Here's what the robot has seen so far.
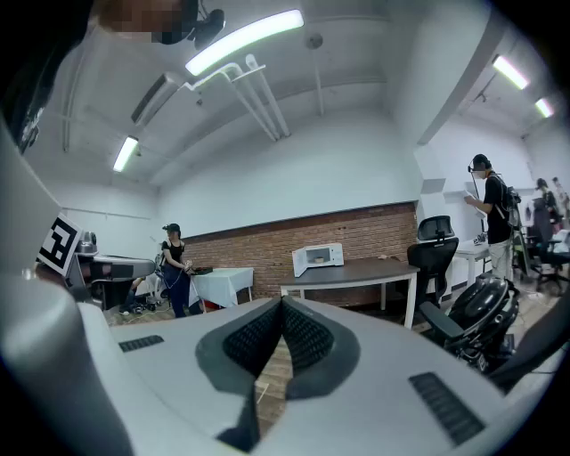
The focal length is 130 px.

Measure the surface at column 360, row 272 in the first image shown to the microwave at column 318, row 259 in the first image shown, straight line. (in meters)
0.58
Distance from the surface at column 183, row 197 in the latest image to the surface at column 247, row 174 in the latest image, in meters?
1.75
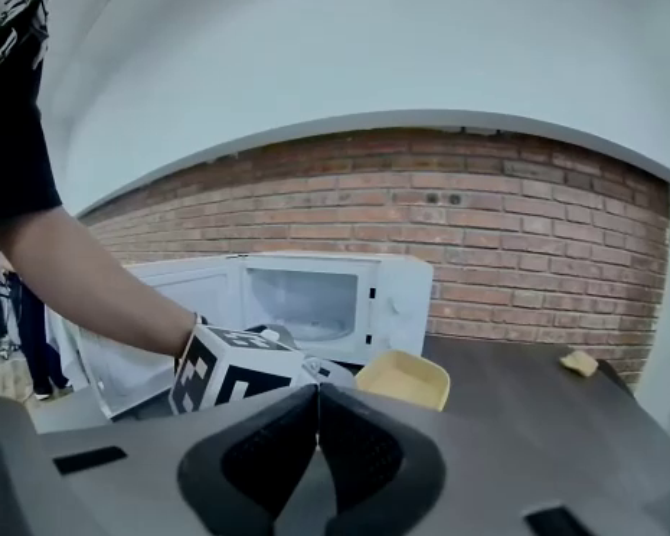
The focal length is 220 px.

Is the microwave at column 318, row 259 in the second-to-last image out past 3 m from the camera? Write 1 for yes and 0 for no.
0
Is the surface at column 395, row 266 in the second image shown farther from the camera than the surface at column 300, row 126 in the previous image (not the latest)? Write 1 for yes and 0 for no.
0
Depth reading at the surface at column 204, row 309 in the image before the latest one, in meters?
1.74
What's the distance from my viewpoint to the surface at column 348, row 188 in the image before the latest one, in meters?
1.56
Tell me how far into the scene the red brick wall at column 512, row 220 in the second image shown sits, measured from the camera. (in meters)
0.56
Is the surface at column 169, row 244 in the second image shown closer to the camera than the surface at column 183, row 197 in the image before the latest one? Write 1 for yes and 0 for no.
1
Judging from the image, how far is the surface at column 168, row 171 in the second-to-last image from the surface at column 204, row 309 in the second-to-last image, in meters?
3.19
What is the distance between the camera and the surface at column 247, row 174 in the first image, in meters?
2.03
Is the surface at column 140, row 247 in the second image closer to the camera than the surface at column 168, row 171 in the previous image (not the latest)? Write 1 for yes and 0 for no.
1
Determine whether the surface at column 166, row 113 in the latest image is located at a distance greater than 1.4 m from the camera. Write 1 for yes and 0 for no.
0
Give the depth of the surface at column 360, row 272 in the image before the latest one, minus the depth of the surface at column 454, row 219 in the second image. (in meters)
0.42
